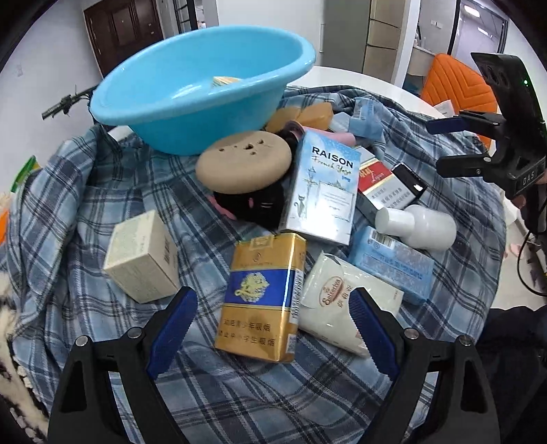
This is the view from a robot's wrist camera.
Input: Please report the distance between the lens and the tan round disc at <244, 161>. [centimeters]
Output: ~16.0cm
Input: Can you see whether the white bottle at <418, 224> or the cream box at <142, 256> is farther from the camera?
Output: The white bottle
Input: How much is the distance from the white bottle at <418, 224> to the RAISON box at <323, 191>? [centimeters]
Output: ~8.8cm
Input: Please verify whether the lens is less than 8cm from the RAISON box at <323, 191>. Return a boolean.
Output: False
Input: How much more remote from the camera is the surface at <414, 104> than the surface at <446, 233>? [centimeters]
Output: ~24.1cm
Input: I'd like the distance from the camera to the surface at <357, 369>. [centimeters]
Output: ~12.1cm
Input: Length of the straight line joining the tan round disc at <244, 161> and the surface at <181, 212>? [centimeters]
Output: ~9.3cm
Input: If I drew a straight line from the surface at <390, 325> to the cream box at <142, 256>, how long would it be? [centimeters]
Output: ~14.4cm
